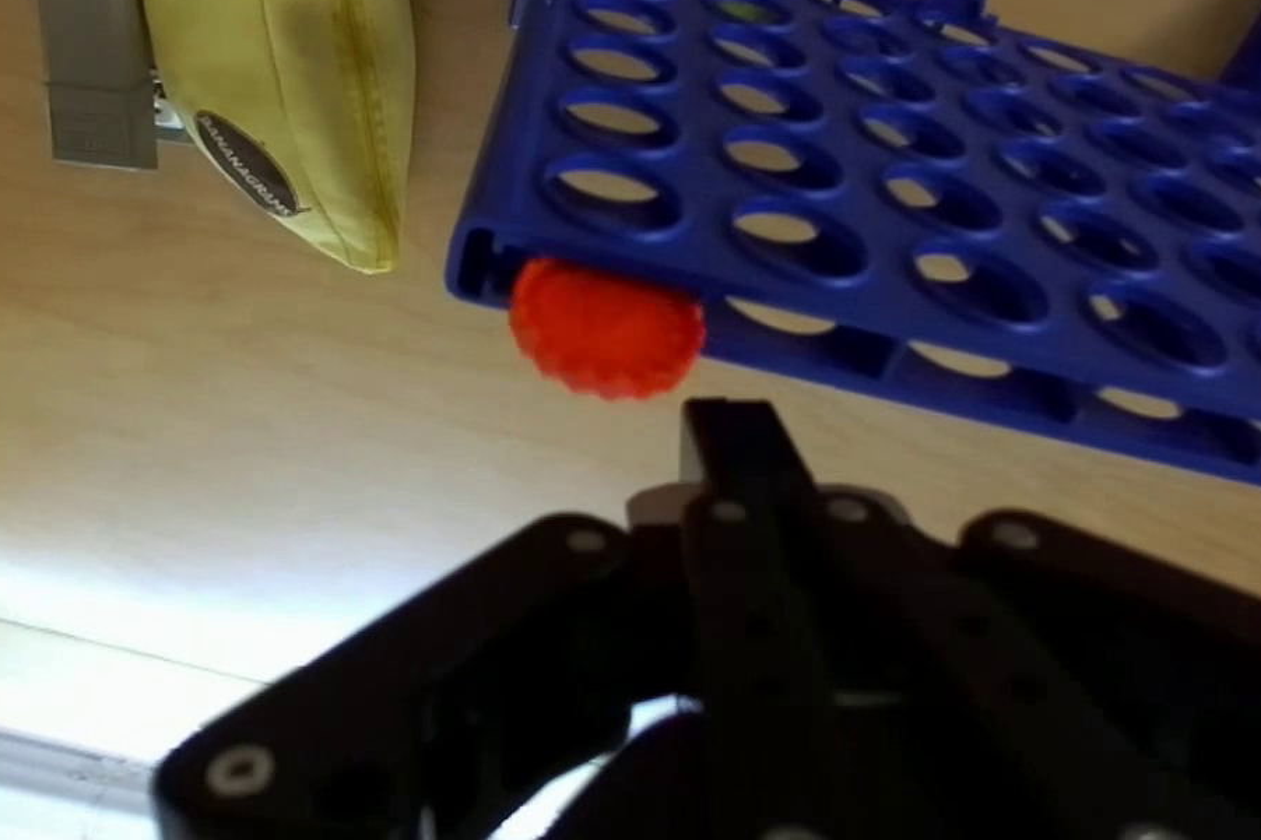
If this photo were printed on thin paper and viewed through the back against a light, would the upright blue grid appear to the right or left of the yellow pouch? left
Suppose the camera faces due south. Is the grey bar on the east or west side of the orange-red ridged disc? east
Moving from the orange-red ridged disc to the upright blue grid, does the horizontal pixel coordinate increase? yes
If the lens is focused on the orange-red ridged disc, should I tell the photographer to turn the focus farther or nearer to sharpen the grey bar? farther
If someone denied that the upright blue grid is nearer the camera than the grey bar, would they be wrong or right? wrong
